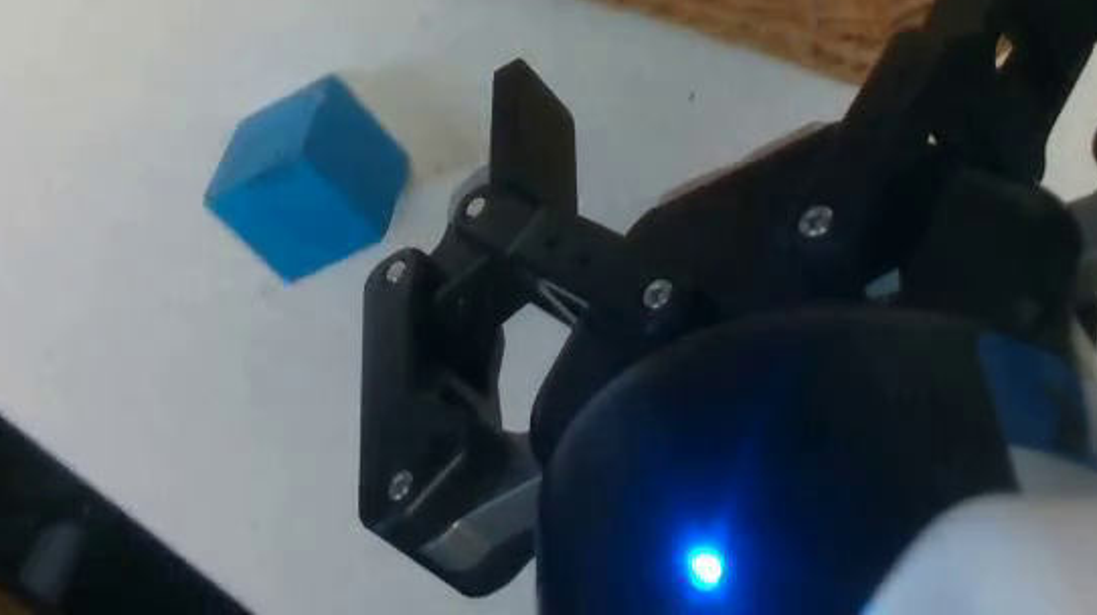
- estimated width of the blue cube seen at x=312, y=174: 2.6 inches
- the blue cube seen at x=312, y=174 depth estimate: 17.2 inches
